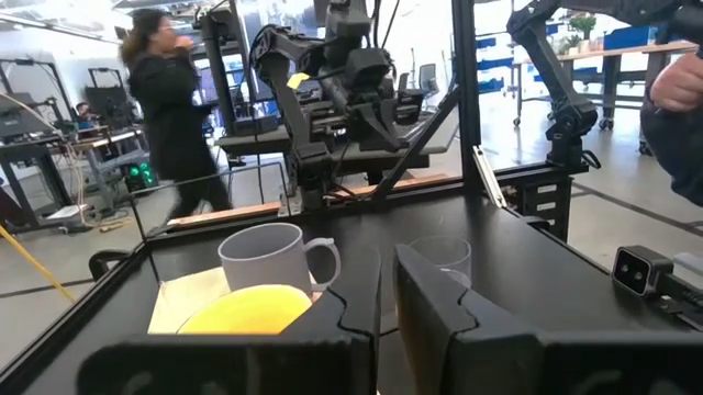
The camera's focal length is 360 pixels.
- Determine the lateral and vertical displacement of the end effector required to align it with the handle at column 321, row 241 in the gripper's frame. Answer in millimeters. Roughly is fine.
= left: 46 / down: 113
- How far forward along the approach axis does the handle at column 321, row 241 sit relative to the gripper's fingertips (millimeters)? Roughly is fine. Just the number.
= 241
